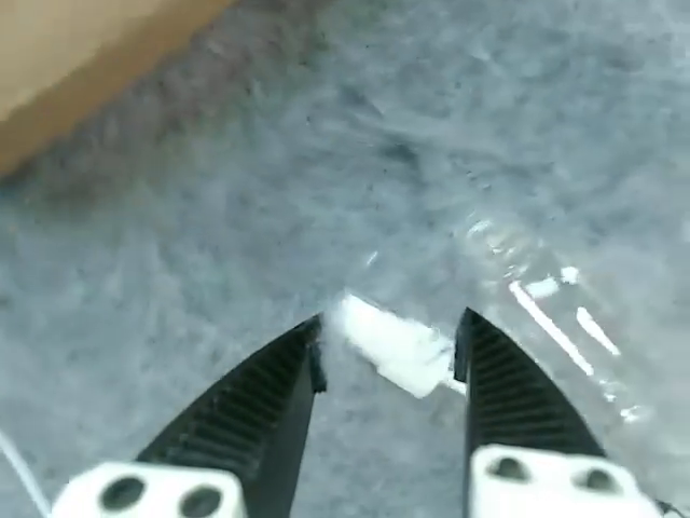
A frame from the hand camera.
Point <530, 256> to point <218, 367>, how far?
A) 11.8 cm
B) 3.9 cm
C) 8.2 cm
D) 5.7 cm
A
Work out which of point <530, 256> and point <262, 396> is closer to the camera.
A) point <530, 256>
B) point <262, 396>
B
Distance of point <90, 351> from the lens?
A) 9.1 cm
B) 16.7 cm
B
